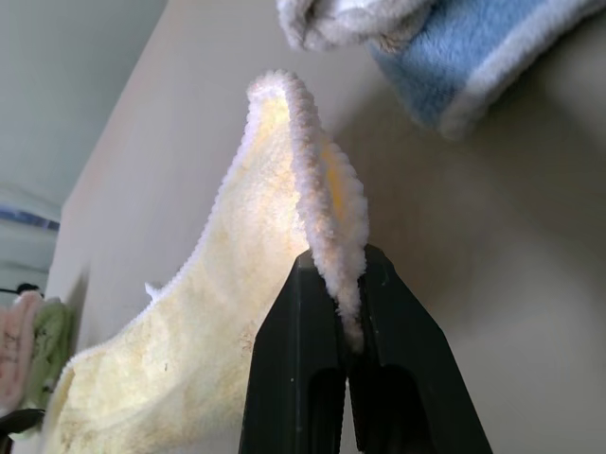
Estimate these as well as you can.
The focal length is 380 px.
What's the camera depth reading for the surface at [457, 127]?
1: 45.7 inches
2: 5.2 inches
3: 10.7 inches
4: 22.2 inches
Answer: 2
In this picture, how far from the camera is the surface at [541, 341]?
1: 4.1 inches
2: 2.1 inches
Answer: 1
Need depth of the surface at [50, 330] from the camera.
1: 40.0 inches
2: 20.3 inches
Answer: 2
